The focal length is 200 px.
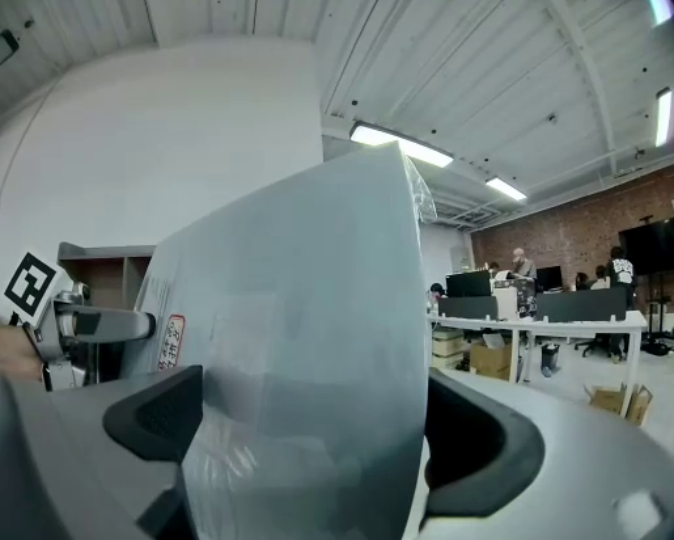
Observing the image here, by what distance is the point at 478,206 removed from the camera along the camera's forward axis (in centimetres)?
355.6

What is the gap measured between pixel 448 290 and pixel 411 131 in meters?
1.903

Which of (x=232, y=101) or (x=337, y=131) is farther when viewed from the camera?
(x=337, y=131)

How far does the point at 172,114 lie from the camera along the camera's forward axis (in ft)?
1.842

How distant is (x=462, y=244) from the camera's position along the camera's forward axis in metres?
4.629

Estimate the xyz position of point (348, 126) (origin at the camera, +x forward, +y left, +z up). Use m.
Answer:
(1.770, -0.148, 1.445)

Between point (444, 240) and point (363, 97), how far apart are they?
3798 millimetres

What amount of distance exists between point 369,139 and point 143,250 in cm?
173.8

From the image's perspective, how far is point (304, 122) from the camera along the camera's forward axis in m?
0.778

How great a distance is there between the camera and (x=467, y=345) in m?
3.018

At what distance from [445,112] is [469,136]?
0.565 meters

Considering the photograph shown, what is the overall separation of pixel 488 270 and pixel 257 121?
7.721 feet

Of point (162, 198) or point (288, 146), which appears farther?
point (288, 146)

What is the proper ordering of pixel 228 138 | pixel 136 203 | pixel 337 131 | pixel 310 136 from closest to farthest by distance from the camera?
pixel 136 203 < pixel 228 138 < pixel 310 136 < pixel 337 131

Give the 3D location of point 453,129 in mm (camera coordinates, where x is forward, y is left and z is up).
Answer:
(1826, -1334, 1561)

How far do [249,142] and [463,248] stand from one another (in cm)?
530.2

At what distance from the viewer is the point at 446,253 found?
4.388m

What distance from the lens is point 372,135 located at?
1.478m

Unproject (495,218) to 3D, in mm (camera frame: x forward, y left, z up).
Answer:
(4037, -3749, 1218)

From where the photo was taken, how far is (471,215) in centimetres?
413.8

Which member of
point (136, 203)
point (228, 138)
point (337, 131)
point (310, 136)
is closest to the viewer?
point (136, 203)

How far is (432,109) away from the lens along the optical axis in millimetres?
1591

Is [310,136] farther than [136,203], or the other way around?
[310,136]
